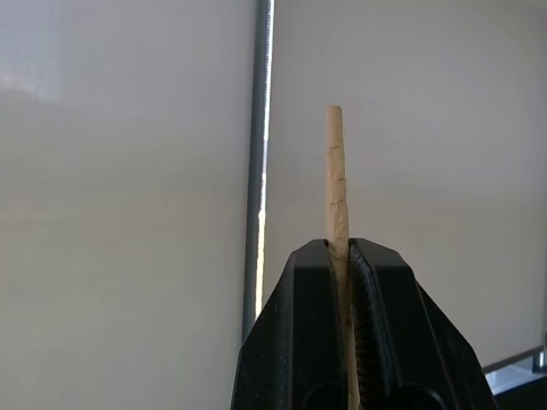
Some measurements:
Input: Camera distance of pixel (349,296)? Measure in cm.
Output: The camera is 9 cm from pixel (349,296).
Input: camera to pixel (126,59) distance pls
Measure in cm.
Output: Pixel (126,59) sits about 61 cm away.
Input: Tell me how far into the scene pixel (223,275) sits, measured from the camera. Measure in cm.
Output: Pixel (223,275) sits about 71 cm away.
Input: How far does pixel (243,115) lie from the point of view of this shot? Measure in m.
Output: I'd estimate 0.73 m.
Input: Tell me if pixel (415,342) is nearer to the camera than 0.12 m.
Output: yes
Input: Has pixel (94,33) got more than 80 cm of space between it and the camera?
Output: no
